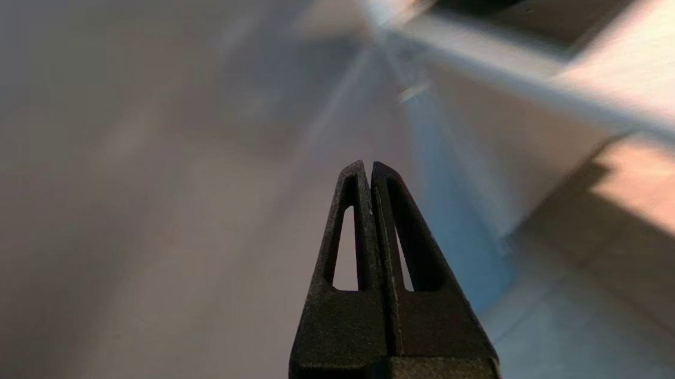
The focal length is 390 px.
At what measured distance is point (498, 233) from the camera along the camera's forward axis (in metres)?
0.925

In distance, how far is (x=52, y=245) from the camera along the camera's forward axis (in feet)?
1.621

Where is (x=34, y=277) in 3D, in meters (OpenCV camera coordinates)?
(-0.394, 0.115, 0.495)

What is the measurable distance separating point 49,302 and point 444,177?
0.659m

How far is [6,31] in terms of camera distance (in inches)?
15.82

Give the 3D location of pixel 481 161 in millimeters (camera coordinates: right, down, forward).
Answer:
(293, -58, 780)

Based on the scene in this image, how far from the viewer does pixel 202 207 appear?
59.0cm

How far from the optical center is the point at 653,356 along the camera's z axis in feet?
2.851

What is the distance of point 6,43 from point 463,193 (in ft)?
2.446

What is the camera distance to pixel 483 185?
814mm

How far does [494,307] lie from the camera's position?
1.107m

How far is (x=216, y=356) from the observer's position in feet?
2.138

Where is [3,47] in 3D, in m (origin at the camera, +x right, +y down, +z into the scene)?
(-0.359, -0.153, 0.408)

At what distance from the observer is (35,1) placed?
1.324ft

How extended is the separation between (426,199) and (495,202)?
215 mm
